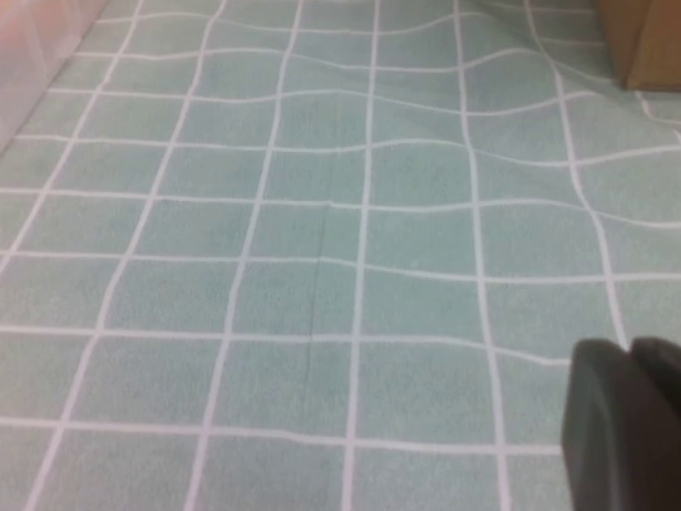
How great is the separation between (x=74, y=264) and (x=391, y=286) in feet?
0.422

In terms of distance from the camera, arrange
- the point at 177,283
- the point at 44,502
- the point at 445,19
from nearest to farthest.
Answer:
the point at 44,502
the point at 177,283
the point at 445,19

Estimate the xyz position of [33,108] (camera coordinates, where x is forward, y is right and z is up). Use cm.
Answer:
(37.8, -15.3, 7.3)

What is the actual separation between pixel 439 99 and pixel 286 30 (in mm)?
111

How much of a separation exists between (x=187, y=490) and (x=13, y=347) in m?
0.092

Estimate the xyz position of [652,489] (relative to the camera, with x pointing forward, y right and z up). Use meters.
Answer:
(0.072, 0.029, -0.022)

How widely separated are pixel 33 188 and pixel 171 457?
0.161m

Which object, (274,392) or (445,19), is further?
(445,19)

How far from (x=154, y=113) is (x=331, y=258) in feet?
0.456

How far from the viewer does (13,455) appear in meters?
0.245

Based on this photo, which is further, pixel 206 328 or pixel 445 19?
pixel 445 19

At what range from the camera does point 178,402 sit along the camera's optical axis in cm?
25.8

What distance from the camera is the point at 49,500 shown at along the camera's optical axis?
23.4 centimetres

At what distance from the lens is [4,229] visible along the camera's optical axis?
1.062 feet

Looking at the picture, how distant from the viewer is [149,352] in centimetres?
27.4

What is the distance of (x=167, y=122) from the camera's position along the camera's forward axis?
14.85 inches

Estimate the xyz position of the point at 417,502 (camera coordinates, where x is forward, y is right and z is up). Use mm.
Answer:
(230, 23, -75)

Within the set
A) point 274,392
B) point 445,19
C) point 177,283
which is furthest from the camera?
point 445,19

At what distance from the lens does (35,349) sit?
27.6cm

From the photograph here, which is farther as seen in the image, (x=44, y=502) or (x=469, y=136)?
(x=469, y=136)

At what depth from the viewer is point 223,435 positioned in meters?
0.248

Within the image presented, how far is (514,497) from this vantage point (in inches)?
9.09

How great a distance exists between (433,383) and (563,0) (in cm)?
31.1
